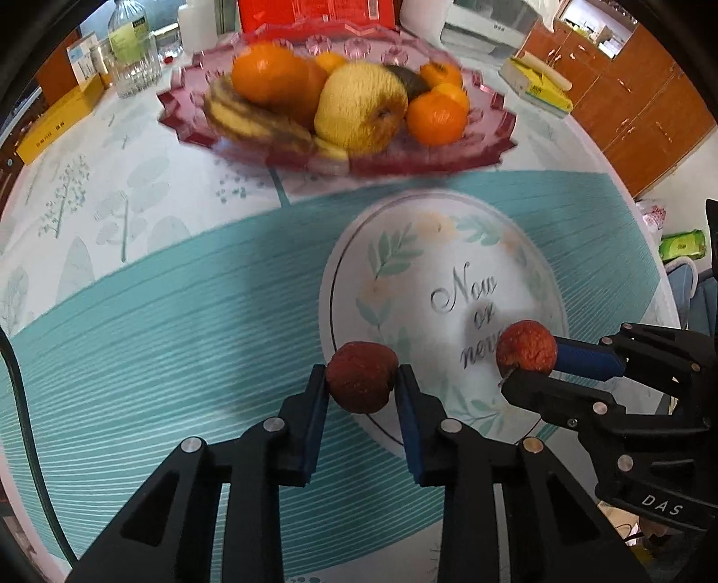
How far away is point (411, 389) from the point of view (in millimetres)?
99

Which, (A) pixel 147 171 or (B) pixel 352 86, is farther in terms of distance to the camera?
(A) pixel 147 171

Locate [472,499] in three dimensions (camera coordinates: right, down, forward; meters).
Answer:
(0.027, 0.045, 0.048)

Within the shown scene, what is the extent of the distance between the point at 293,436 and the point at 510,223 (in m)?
0.230

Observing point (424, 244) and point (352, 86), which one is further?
point (424, 244)

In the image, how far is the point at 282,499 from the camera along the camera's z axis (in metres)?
0.121

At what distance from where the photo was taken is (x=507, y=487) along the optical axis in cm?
6.1

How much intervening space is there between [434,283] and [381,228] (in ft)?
0.169

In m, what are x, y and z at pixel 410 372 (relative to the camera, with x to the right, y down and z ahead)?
(0.022, 0.029, 0.111)

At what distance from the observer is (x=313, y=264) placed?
16.5 cm

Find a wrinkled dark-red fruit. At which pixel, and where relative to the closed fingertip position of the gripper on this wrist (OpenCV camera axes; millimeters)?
(361, 382), offset (2, -5, -30)

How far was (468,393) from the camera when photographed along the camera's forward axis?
15.6 centimetres

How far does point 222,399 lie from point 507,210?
26.2 cm

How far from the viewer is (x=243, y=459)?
0.061 meters

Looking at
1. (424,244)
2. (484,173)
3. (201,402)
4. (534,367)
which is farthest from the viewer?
(484,173)

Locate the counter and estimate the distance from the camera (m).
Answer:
(157, 292), 0.142 m

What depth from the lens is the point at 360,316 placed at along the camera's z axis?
0.525 ft

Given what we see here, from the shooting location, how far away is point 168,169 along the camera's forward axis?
0.170 meters

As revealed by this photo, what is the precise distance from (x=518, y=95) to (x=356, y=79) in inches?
16.89

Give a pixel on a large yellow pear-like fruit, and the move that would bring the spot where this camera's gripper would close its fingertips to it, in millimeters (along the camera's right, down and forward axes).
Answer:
(359, 108), offset (2, -153, 6)

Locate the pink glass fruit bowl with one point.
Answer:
(449, 162)
